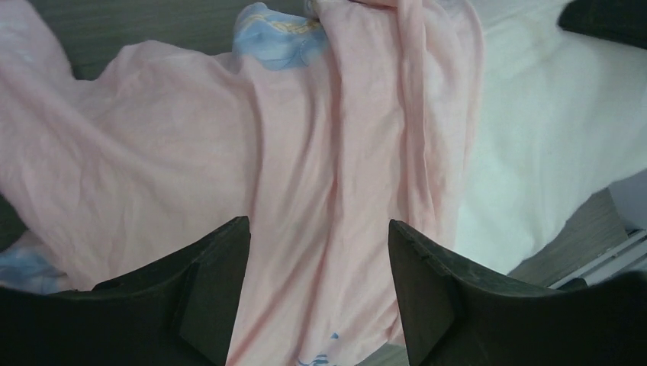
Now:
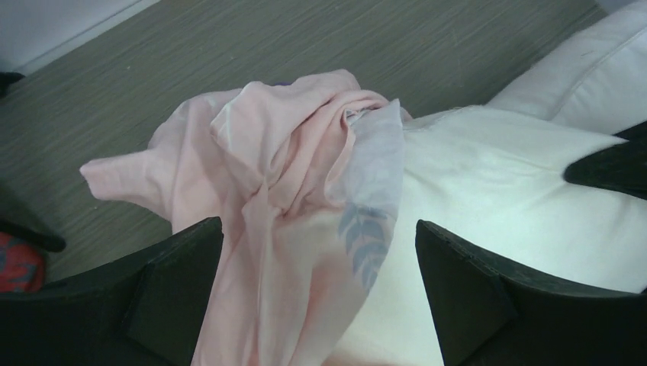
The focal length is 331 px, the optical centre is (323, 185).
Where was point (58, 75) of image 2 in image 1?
out of view
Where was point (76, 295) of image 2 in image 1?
on the gripper
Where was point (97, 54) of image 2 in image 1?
out of view
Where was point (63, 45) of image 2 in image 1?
out of view
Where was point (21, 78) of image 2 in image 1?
out of view
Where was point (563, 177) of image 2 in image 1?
moved
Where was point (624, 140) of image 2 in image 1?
moved
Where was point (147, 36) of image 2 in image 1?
out of view
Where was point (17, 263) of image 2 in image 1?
out of view
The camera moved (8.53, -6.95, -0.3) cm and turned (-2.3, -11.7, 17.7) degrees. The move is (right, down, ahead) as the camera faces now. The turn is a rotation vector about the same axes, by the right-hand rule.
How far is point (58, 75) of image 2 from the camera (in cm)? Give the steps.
In image 1: out of view, so can't triangulate
Estimated depth ≈ 48.5 cm
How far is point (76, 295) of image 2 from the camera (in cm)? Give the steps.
In image 1: it moves with the camera, so can't triangulate
Estimated depth ≈ 6.3 cm
